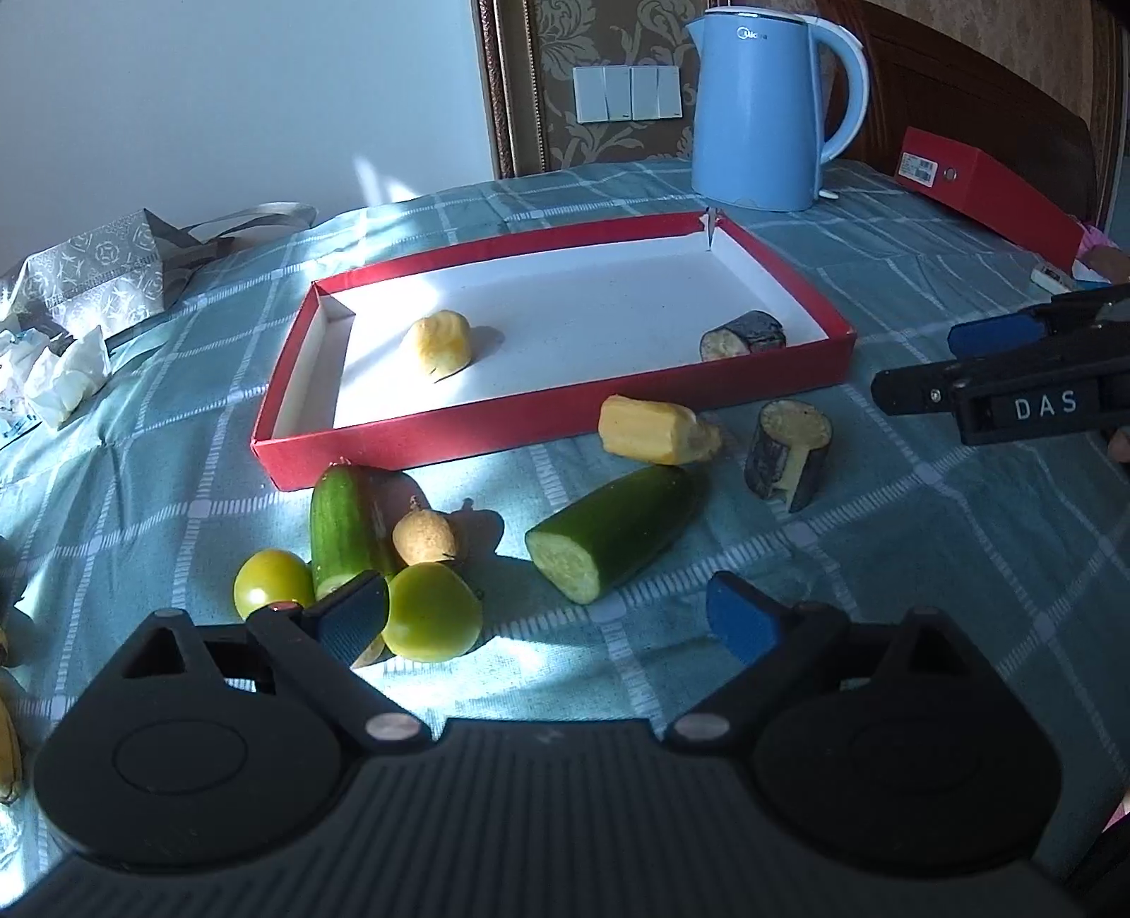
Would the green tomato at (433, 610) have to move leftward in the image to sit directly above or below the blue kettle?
no
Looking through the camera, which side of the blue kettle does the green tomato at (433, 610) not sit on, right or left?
right
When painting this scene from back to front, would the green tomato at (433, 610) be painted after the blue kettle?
yes
